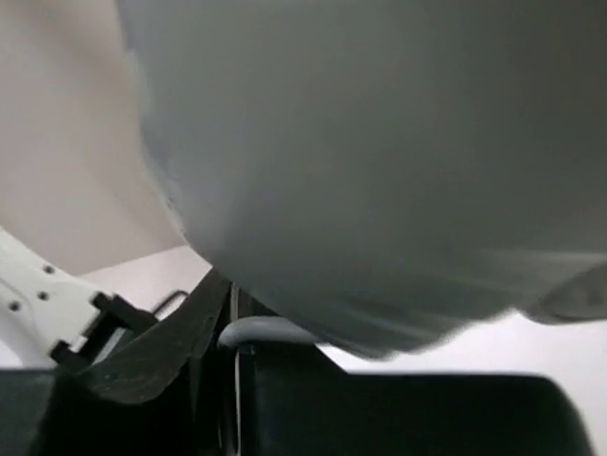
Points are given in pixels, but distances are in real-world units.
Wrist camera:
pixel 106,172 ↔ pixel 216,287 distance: 57.3 centimeters
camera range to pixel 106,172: 64.1 centimeters
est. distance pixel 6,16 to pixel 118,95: 13.5 centimeters
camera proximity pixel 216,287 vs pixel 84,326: pixel 216,287
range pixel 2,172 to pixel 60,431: 70.2 centimeters
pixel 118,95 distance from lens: 58.2 centimeters
